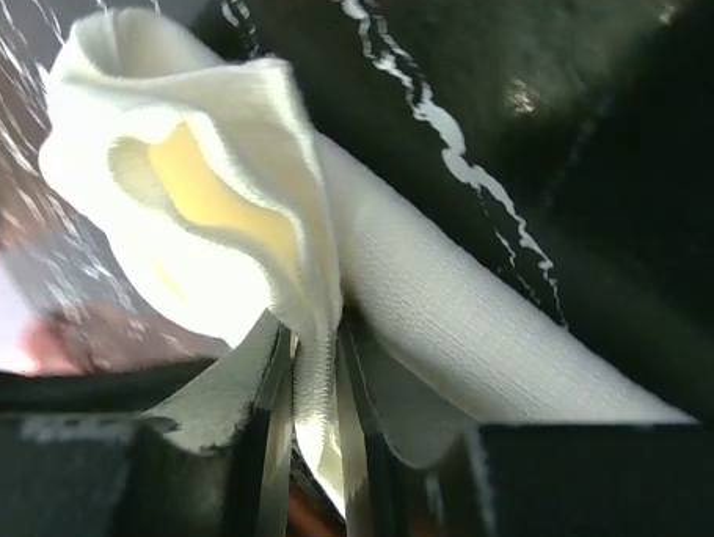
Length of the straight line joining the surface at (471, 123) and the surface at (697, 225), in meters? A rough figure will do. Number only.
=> 0.04
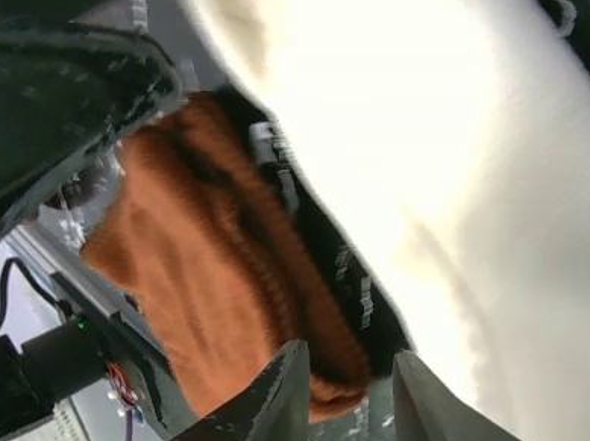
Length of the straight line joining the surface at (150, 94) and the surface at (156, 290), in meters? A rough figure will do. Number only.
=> 0.23
